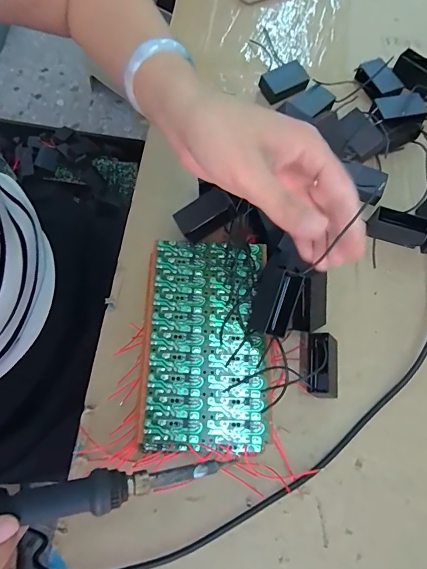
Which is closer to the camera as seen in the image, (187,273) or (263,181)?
(263,181)

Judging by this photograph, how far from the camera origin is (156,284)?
314mm

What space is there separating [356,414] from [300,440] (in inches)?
2.02

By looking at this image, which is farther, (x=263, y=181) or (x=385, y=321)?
(x=385, y=321)

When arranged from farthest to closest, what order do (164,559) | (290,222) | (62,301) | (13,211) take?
(62,301), (13,211), (164,559), (290,222)

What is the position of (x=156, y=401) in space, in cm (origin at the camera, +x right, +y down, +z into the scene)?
(-4.1, 8.5, 28.3)

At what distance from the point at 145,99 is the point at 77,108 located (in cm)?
128.8

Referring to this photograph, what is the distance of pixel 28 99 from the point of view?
1.385 meters

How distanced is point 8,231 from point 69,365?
0.175m

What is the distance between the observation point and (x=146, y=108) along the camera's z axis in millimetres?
289

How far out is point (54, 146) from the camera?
882 mm

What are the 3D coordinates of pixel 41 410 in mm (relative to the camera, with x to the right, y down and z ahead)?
(-182, 134, 409)

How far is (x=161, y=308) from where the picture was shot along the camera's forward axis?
308 mm

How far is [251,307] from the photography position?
311 millimetres

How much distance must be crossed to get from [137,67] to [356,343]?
0.280m

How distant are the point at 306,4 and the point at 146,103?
348 millimetres

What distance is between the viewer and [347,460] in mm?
306

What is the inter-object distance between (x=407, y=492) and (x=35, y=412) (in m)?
0.357

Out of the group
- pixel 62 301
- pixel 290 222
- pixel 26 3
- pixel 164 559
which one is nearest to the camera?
pixel 290 222

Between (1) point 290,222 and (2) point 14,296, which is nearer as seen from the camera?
(1) point 290,222

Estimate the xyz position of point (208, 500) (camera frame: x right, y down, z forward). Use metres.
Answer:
(-0.004, 0.165, 0.294)

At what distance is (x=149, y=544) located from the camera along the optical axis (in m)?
0.275

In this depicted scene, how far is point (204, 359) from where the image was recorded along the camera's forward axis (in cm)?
29.6
